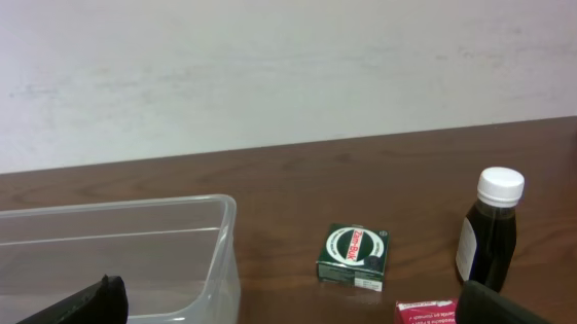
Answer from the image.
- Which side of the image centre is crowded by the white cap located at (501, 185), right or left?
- right
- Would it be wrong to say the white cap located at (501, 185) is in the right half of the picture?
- no
